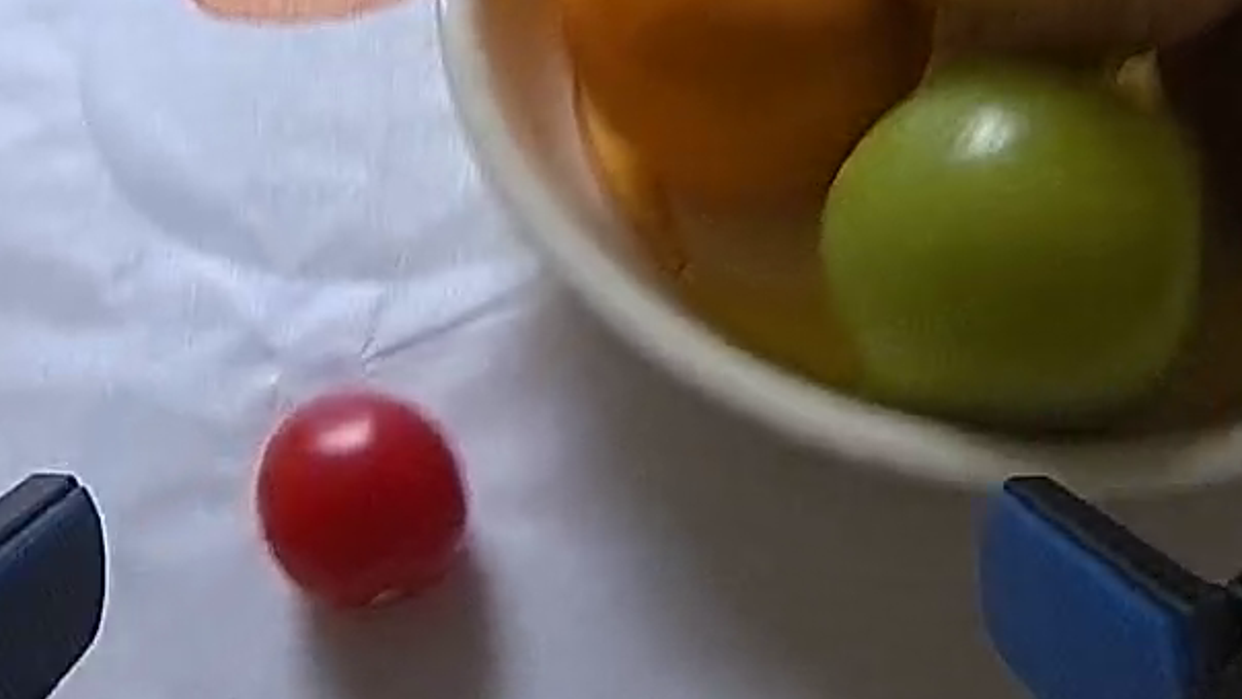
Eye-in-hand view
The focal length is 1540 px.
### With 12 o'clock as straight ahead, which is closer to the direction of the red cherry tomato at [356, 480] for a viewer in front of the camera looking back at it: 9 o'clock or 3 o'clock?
3 o'clock

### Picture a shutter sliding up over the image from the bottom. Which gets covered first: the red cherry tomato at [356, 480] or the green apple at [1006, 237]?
the red cherry tomato

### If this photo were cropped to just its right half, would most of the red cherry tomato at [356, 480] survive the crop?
no

